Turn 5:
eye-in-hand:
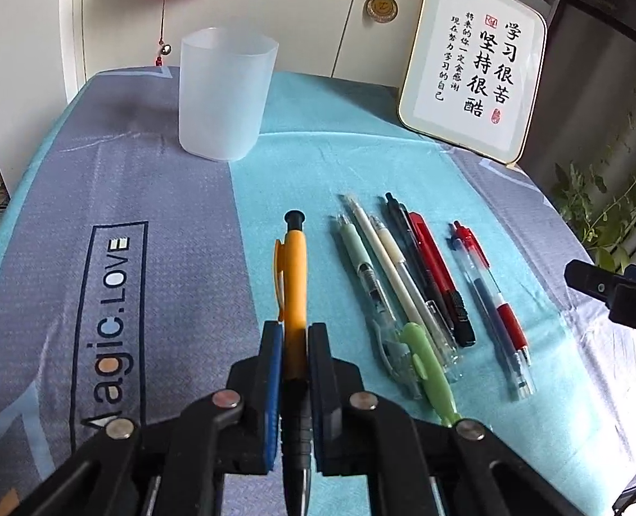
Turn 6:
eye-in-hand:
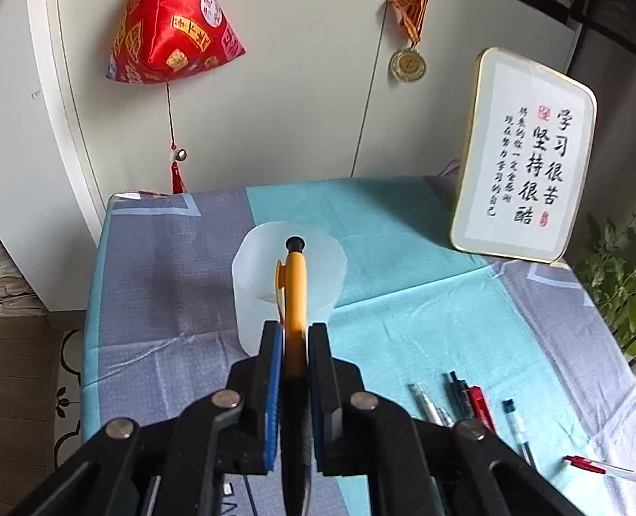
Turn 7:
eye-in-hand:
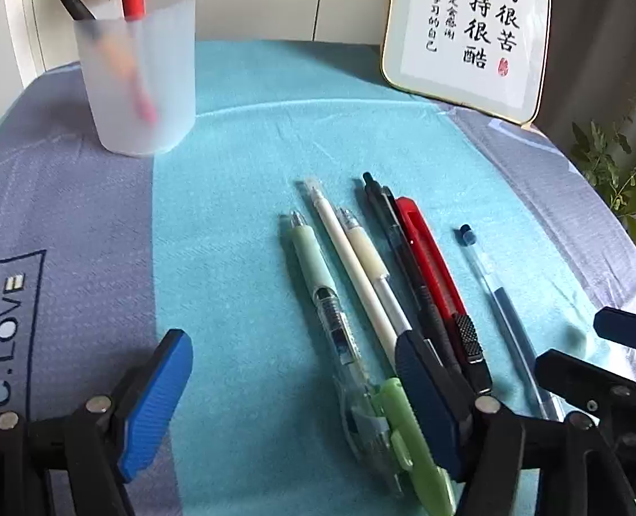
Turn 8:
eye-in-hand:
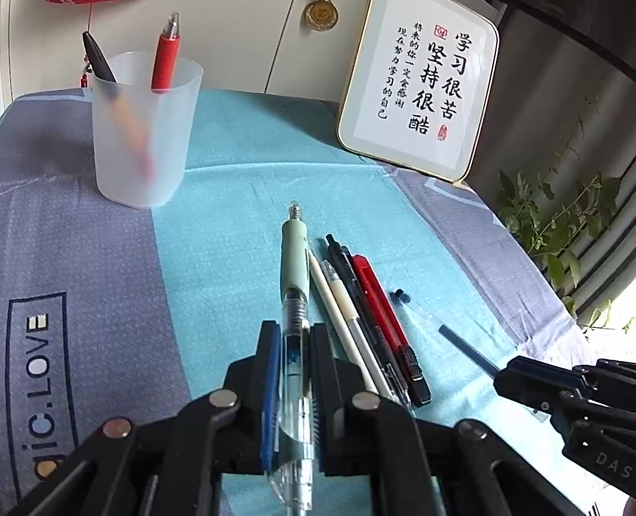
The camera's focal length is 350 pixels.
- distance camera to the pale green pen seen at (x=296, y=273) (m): 0.137
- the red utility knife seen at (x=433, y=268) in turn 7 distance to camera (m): 0.169
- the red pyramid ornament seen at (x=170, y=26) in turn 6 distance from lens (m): 0.287
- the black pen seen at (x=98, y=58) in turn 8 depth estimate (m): 0.142
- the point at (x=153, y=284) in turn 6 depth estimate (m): 0.299
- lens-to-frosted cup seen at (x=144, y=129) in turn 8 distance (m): 0.180
